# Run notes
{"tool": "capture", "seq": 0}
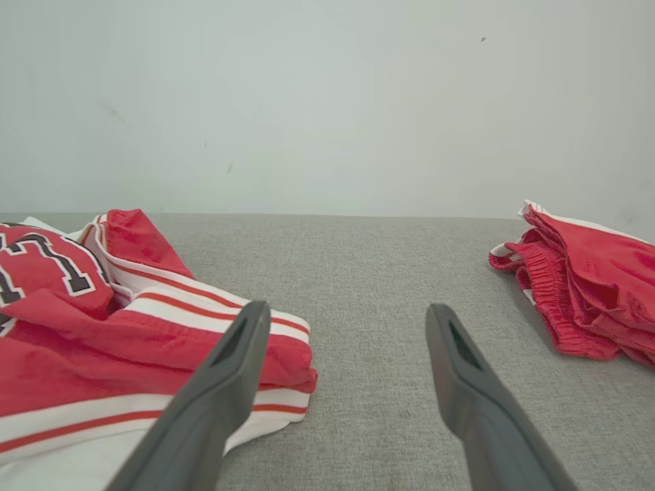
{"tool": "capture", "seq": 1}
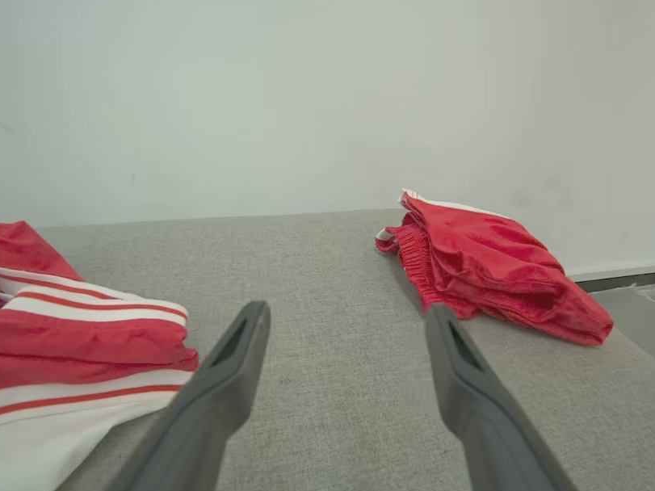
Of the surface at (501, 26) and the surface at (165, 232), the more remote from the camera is the surface at (501, 26).
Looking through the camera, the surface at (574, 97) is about 0.715 metres away.
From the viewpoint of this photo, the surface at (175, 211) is 0.676 metres away.
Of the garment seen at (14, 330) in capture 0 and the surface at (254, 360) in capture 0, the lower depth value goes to the surface at (254, 360) in capture 0.
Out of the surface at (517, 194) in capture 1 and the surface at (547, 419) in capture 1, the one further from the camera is the surface at (517, 194) in capture 1.
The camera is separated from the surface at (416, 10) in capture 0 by 0.545 metres.
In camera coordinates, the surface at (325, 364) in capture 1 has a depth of 0.253 metres.
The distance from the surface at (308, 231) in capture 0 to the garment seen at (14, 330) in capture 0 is 0.254 metres.
